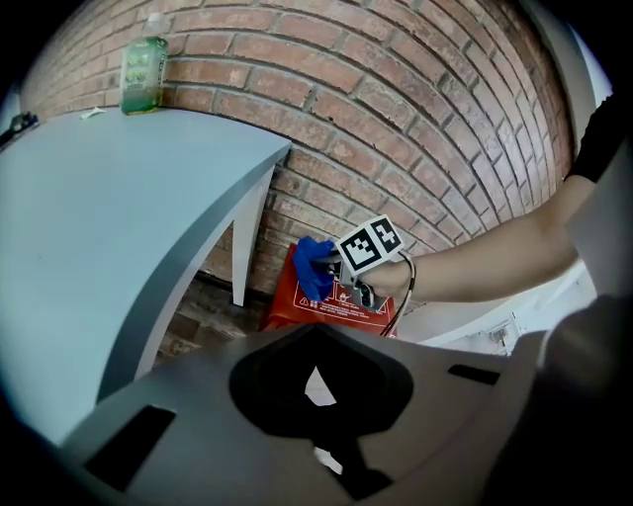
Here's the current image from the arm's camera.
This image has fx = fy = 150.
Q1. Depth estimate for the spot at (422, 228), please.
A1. 15.1 inches

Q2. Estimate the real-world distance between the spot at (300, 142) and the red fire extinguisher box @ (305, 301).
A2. 12.9 inches

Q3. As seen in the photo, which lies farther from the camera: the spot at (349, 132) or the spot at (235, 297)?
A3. The spot at (235, 297)

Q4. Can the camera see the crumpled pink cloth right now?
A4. No

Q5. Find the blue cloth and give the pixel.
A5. (312, 264)

